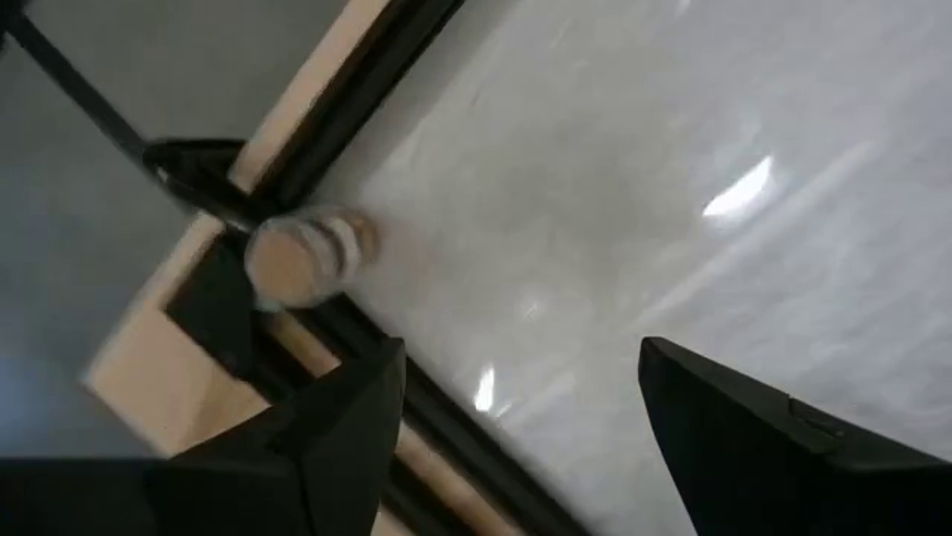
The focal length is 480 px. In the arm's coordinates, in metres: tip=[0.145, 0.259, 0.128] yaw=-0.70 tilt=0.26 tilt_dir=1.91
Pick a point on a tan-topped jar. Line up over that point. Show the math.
Tan-topped jar: at (307, 256)
Spot straight below the gripper: (565, 252)
Offset right in the image ≈ -0.104 m
Offset up in the image ≈ 0.005 m
Image right, in the arm's axes = (cos(yaw), sin(yaw)) = (cos(-0.70), sin(-0.70)) = (0.765, -0.644)
Image up, in the arm's axes = (-sin(yaw), cos(yaw)) = (0.644, 0.765)
Move = offset right × image right + offset up × image up = -0.104 × (0.765, -0.644) + 0.005 × (0.644, 0.765) = (-0.076, 0.071) m
New position = tip + move = (0.145, 0.259) + (-0.076, 0.071) = (0.069, 0.330) m
Length of the move = √((-0.076)² + 0.071²) = 0.104 m
Lined up to begin with (within 0.02 m)? 0.104 ≥ 0.02, so no
